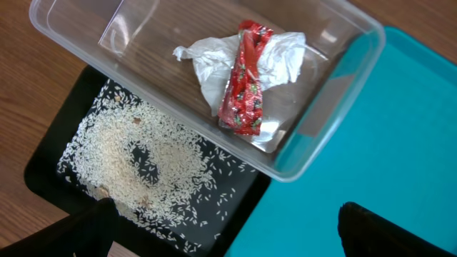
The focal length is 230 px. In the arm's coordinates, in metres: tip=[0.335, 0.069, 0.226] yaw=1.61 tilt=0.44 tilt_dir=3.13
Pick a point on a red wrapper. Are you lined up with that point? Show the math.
Red wrapper: at (240, 113)
Spot straight below the gripper: (225, 151)
Error right in the picture ~ 0.017 m
Error up in the picture ~ 0.050 m
Picture right, in the arm's axes = (cos(yaw), sin(yaw)) = (cos(1.61), sin(1.61)) = (-0.039, 0.999)
Picture up, in the arm's axes = (-sin(yaw), cos(yaw)) = (-0.999, -0.039)
Move = error right * picture right + error up * picture up = 0.017 * (-0.039, 0.999) + 0.050 * (-0.999, -0.039) = (-0.051, 0.015) m
Goal = tip + move = (0.335, 0.069) + (-0.051, 0.015) = (0.284, 0.084) m
Length of the move = sqrt((-0.051)**2 + 0.015**2) = 0.053 m
Lined up (within 0.02 m)? 0.053 >= 0.02, so no
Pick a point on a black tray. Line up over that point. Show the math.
Black tray: at (45, 184)
Spot straight below the gripper: (225, 151)
Error right in the picture ~ -0.237 m
Error up in the picture ~ -0.043 m
Picture right, in the arm's axes = (cos(yaw), sin(yaw)) = (cos(1.61), sin(1.61)) = (-0.039, 0.999)
Picture up, in the arm's axes = (-sin(yaw), cos(yaw)) = (-0.999, -0.039)
Move = error right * picture right + error up * picture up = -0.237 * (-0.039, 0.999) + (-0.043) * (-0.999, -0.039) = (0.052, -0.235) m
Goal = tip + move = (0.335, 0.069) + (0.052, -0.235) = (0.387, -0.166) m
Length of the move = sqrt(0.052**2 + (-0.235)**2) = 0.241 m
Lined up to begin with (within 0.02 m)? 0.241 >= 0.02, so no
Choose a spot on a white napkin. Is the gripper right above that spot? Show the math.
White napkin: at (211, 52)
Spot straight below the gripper: (225, 151)
Error right in the picture ~ -0.016 m
Error up in the picture ~ 0.120 m
Picture right, in the arm's axes = (cos(yaw), sin(yaw)) = (cos(1.61), sin(1.61)) = (-0.039, 0.999)
Picture up, in the arm's axes = (-sin(yaw), cos(yaw)) = (-0.999, -0.039)
Move = error right * picture right + error up * picture up = -0.016 * (-0.039, 0.999) + 0.120 * (-0.999, -0.039) = (-0.119, -0.021) m
Goal = tip + move = (0.335, 0.069) + (-0.119, -0.021) = (0.216, 0.048) m
Length of the move = sqrt((-0.119)**2 + (-0.021)**2) = 0.121 m
Lined up (within 0.02 m)? 0.121 >= 0.02, so no
